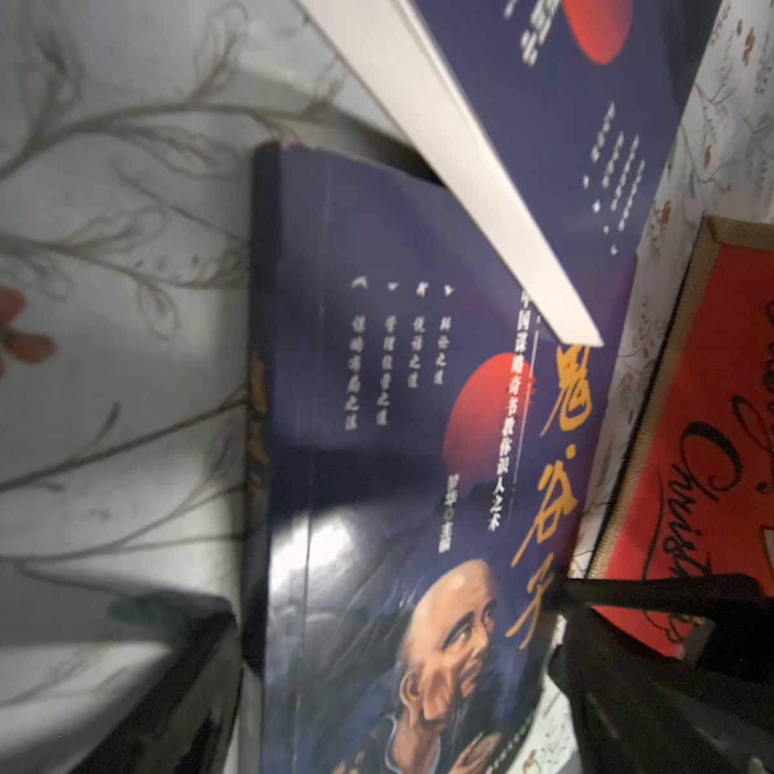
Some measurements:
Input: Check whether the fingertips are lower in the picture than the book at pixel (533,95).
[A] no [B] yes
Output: B
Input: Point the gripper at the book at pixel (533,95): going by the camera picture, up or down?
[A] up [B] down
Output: A
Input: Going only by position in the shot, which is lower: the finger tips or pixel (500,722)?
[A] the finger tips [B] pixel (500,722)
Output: B
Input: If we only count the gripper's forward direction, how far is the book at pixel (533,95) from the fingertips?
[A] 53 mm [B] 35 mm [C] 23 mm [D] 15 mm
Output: A
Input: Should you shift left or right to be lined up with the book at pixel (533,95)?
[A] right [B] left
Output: A
